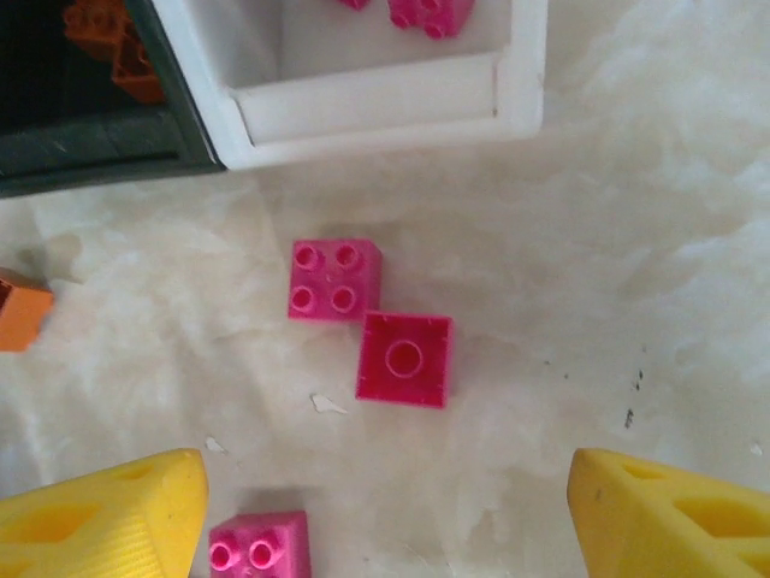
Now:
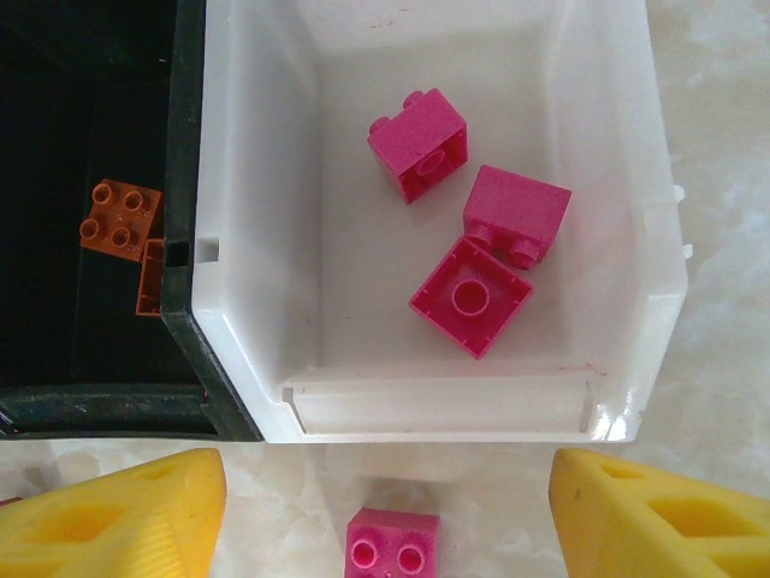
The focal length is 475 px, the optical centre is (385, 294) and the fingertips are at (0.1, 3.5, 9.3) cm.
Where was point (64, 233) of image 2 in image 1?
[50, 15]
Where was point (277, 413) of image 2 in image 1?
[228, 120]
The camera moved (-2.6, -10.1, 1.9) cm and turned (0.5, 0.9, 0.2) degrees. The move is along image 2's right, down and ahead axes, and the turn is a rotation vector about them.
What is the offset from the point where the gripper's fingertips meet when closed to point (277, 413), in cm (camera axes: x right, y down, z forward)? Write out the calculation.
Match in image 1: (228, 120)
Lens distortion: small
Corrected for the turn = (228, 120) rotated by (-0.5, -0.9, -0.2) degrees = (220, 124)
Shift in y = 124 − 413 = -289 px
Pixels from centre = 124 − 294 = -170 px
Depth = (focal length × move down − pixels from centre × move ahead) ÷ shift = (475 × (-10.1) − (-170) × 1.9) ÷ (-289) = (-4797.5 − (-323)) ÷ (-289) = -4474.5 ÷ (-289) = 15.5 cm
Right of the camera = (x − centre x) × depth ÷ focal length = (277 − 385) × 15.5 ÷ 475 = -3.5 cm
Down from the camera = (y − centre y) × depth ÷ focal length = (413 − 294) × 15.5 ÷ 475 = 3.9 cm
Offset = (right, down, depth) − fingertips = (-3.5, 3.9, 15.5) − (0.1, 3.5, 9.3) = (-3.6, 0.4, 6.2) cm
Between the fingers? no
